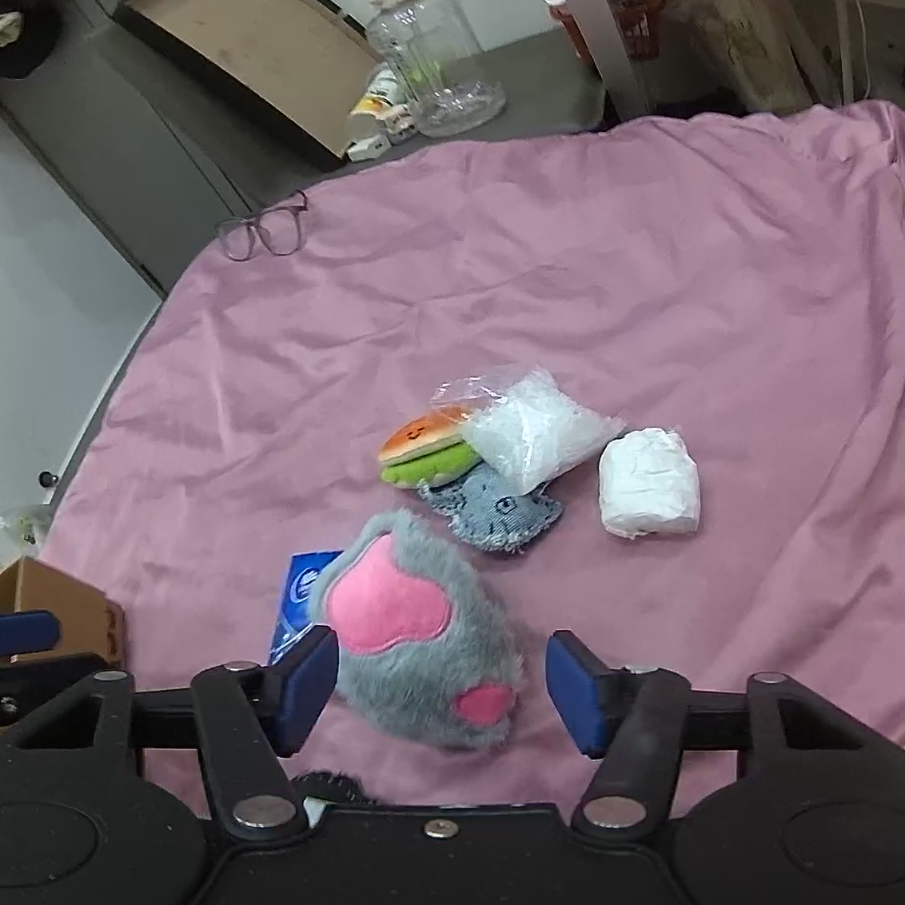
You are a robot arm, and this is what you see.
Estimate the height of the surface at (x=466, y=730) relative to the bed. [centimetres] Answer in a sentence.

The surface at (x=466, y=730) is 3.9 cm above the bed.

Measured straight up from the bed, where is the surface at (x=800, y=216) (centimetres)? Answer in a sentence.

The surface at (x=800, y=216) is 0.0 cm above the bed.

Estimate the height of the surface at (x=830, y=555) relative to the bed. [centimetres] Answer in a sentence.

Measured up from the bed, the surface at (x=830, y=555) is at 2.4 cm.

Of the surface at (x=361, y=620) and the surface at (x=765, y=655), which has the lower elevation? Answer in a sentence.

The one that's lower is the surface at (x=765, y=655).

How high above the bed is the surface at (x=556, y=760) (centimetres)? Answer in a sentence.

The surface at (x=556, y=760) is 1.6 cm above the bed.

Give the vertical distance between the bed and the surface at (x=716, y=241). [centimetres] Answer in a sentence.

Relative to the bed, the height of the surface at (x=716, y=241) is 0.0 cm.

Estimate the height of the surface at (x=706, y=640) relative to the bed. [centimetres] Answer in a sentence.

Relative to the bed, the height of the surface at (x=706, y=640) is 1.6 cm.

